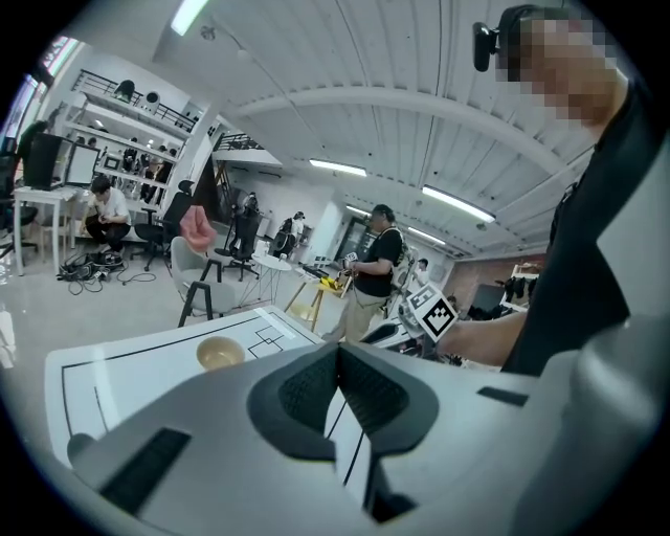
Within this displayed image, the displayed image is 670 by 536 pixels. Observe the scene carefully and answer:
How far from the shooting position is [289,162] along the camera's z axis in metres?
3.827

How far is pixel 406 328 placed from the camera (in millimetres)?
266

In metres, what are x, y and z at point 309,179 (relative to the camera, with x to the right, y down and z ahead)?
(-0.838, -2.735, 4.577)

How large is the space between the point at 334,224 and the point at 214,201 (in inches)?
179.65

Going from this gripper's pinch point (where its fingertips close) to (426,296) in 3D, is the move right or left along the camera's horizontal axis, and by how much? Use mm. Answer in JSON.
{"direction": "right", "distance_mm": 158}

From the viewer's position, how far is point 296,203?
4.716 metres

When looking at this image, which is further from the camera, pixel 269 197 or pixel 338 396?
pixel 269 197

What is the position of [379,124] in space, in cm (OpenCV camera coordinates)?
(58.7, -192.7, 167.0)

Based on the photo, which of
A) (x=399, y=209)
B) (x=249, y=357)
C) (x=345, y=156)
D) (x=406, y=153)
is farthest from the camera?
(x=399, y=209)

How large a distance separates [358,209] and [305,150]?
94.36 inches

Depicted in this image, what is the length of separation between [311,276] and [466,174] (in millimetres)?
2586

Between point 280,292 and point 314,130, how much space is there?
2.964 meters

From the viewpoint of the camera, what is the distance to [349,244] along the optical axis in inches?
199.82

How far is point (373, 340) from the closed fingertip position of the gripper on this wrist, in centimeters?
22.0

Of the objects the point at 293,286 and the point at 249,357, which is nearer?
the point at 249,357

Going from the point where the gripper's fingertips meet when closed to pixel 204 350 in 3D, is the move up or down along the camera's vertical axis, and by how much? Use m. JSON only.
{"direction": "down", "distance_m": 0.155}

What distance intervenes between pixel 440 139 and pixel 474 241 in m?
3.556

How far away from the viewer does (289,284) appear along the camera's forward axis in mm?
3065

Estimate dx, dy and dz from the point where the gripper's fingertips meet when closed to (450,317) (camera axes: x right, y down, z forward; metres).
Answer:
(0.192, 0.037, 0.124)

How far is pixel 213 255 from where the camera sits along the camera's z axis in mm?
2657

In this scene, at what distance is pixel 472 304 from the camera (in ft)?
8.870

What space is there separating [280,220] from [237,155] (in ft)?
10.142

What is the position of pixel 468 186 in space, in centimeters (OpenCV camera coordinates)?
(211.2, -127.0, 192.8)

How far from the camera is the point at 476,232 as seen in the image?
3143 millimetres

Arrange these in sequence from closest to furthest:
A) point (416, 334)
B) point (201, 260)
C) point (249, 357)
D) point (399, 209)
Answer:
point (416, 334), point (249, 357), point (201, 260), point (399, 209)

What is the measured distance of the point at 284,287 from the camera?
2.818 meters

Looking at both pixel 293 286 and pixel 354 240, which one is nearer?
pixel 293 286
